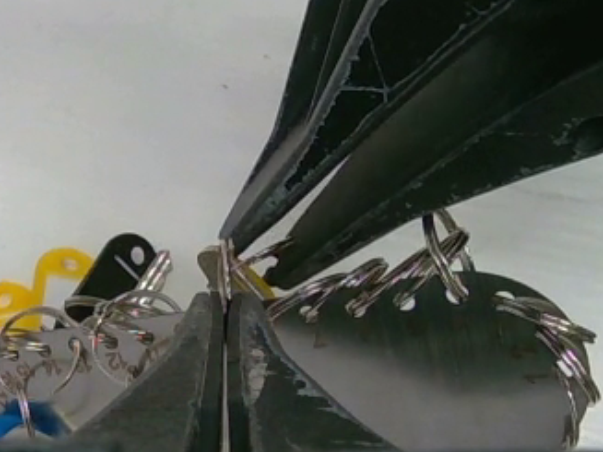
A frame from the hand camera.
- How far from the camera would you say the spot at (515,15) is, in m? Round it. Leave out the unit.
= 0.11
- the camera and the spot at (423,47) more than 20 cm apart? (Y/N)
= N
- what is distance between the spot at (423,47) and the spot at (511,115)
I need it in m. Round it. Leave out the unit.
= 0.02
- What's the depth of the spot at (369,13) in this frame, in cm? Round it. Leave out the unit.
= 12
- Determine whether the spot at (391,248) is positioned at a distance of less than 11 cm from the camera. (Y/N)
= N
